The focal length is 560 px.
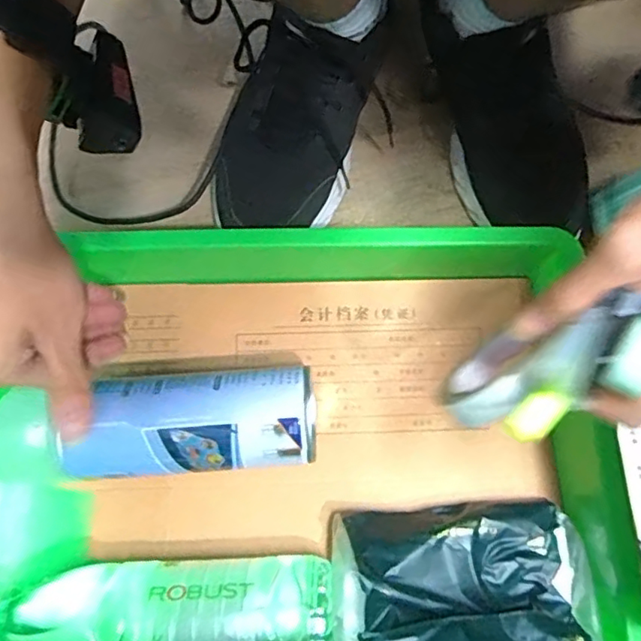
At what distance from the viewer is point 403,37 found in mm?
473

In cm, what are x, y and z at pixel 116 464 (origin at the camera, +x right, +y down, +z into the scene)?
(-12.4, 8.7, 36.8)

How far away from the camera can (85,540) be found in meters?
0.41

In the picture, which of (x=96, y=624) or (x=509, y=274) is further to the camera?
(x=509, y=274)

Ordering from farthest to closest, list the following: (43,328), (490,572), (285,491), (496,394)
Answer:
(285,491)
(490,572)
(43,328)
(496,394)

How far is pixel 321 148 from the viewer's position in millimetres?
419

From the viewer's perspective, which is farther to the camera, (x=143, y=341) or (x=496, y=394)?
(x=143, y=341)

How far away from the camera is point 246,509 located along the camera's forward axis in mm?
406

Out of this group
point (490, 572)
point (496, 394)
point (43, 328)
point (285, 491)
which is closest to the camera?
point (496, 394)

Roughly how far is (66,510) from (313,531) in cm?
17.1

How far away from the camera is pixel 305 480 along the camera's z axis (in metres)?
0.41

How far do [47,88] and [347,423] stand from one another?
11.09 inches

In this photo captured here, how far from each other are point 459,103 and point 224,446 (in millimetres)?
306

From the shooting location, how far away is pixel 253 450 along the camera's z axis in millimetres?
363

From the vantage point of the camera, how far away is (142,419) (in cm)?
36.1

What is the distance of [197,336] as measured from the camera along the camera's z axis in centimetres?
43.7

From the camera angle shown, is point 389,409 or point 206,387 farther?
point 389,409

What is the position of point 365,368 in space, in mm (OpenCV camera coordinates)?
(35, 34, 425)

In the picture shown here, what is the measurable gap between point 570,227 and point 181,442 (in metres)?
0.32

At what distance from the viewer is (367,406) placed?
1.379 feet

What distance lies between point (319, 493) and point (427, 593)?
0.09m

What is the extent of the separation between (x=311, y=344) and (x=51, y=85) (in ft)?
0.78

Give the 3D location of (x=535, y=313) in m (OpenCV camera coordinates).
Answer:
(0.100, -0.004, 0.256)
